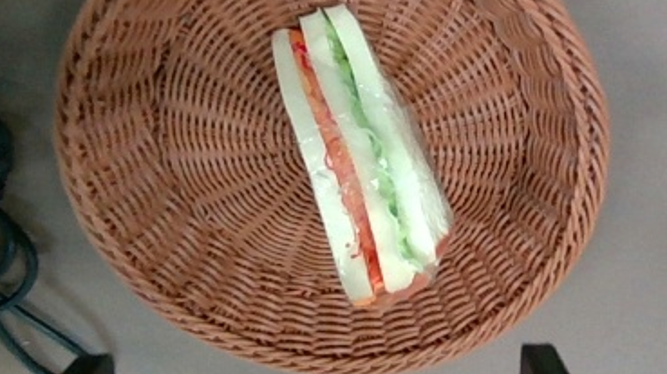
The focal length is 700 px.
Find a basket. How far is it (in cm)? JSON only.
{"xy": [161, 208], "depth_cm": 42.0}
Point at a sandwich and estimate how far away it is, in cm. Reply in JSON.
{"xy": [360, 154], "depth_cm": 33.0}
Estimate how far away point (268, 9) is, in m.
0.381
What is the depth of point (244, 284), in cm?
44.0
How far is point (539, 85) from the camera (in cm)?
37.9
